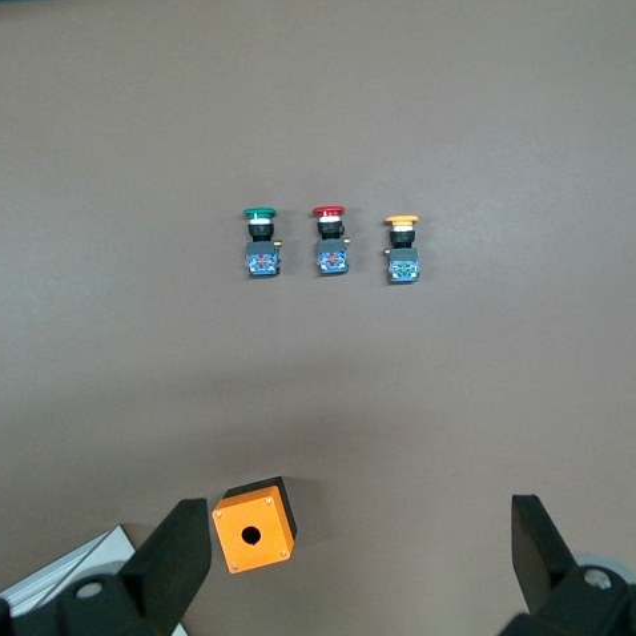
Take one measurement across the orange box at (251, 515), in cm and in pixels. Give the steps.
Real size ~ 9.3 cm
Endpoints: (244, 486), (265, 565)
Size in the image = sqrt((265 - 244)**2 + (565 - 486)**2) = 82 px
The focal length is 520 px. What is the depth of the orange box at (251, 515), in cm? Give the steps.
Distance from the camera = focal length * real size / size in the image = 520 * 9.3 / 82 = 59.0 cm
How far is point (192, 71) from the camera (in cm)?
59.9
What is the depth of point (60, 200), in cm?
60.7
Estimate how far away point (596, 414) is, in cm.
65.1
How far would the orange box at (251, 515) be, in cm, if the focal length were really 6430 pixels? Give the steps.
Distance from the camera = focal length * real size / size in the image = 6430 * 9.3 / 82 = 729.3 cm
